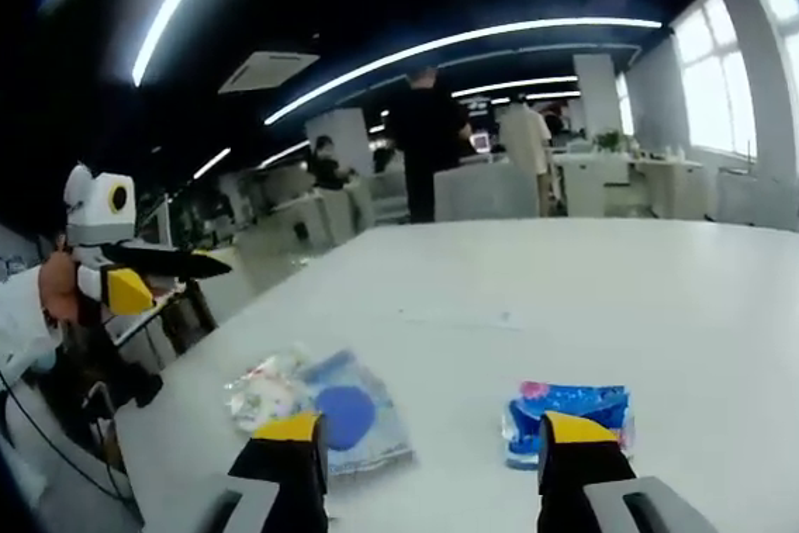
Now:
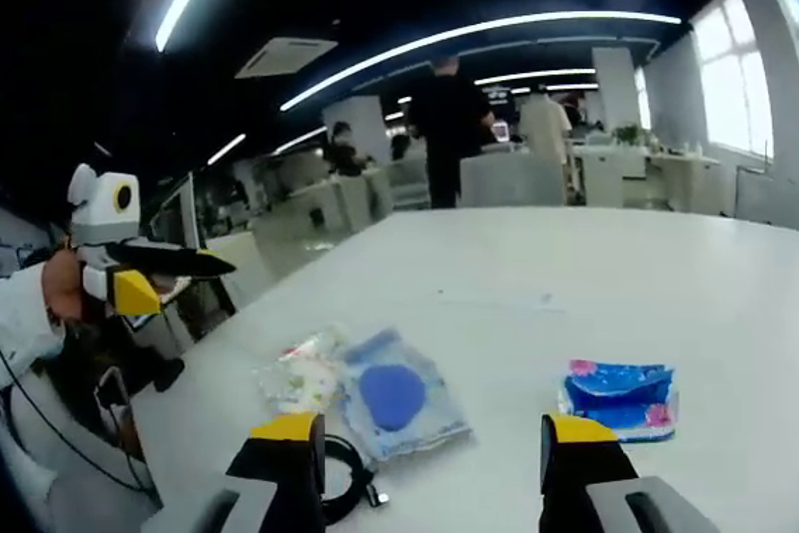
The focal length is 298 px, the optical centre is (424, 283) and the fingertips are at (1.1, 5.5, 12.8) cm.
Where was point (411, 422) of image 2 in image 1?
[359, 442]
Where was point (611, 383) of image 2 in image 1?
[563, 406]
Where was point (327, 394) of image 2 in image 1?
[282, 413]
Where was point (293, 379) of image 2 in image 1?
[251, 398]
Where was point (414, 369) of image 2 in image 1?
[366, 390]
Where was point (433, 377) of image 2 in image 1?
[384, 398]
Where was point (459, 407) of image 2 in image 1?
[405, 428]
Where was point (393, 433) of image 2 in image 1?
[342, 453]
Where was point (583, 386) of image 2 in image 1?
[528, 410]
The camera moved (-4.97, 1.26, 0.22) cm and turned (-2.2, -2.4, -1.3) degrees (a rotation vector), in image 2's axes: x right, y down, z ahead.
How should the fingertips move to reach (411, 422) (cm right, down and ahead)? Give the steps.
Match in image 1: (359, 442)
Lens distortion: too large to triangulate
Depth: about 30.1 cm
Right of the camera: about -1.4 cm
Down from the camera: about 15.2 cm
From the fingertips = (right, down, depth) - fingertips = (-1.4, 15.2, 30.1) - (1.1, 5.5, 12.8) = (-2.5, 9.7, 17.3) cm
Between the fingers? no
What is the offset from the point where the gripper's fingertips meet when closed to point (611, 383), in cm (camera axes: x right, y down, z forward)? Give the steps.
Match in image 1: (563, 406)
Lens distortion: too large to triangulate
Depth: about 27.0 cm
Right of the camera: about 20.7 cm
Down from the camera: about 11.0 cm
From the fingertips = (right, down, depth) - fingertips = (20.7, 11.0, 27.0) - (1.1, 5.5, 12.8) = (19.6, 5.5, 14.2) cm
Between the fingers? no
